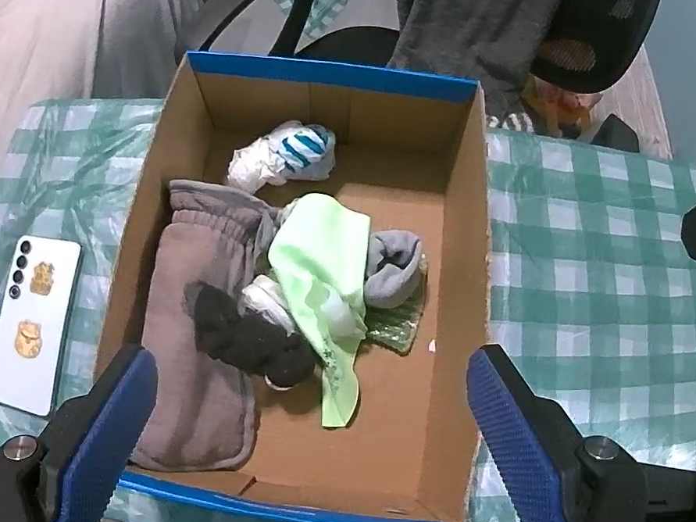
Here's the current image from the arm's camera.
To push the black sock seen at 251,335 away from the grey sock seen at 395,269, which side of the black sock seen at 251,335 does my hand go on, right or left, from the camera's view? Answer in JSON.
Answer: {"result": "right"}
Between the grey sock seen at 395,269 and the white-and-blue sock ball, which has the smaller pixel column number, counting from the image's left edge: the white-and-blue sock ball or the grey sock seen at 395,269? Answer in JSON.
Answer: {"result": "the white-and-blue sock ball"}
